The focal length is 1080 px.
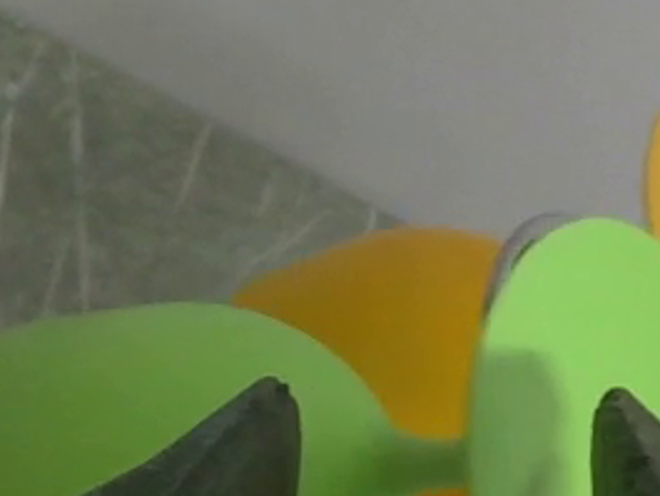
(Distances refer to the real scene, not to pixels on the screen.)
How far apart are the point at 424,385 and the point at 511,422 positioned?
0.138 m

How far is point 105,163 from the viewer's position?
0.559 meters

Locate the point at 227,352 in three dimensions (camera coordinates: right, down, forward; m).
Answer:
(-0.018, 0.019, 0.199)

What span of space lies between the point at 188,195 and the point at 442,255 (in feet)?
1.038

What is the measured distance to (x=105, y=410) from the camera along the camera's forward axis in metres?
0.198

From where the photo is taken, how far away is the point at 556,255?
0.512ft

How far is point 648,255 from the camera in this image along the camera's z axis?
17.2 centimetres

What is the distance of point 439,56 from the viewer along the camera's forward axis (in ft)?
1.873

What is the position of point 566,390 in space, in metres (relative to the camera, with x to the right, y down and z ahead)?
(0.034, 0.020, 0.151)

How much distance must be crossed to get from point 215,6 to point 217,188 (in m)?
0.116

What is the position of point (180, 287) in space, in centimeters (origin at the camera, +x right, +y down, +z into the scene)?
(-7.5, 2.1, 57.5)

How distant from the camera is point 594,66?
57.7 cm

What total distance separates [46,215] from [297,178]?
0.192 meters

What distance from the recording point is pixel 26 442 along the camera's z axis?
20.0 cm

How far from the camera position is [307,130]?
64.8 centimetres

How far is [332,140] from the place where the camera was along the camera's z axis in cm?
65.6
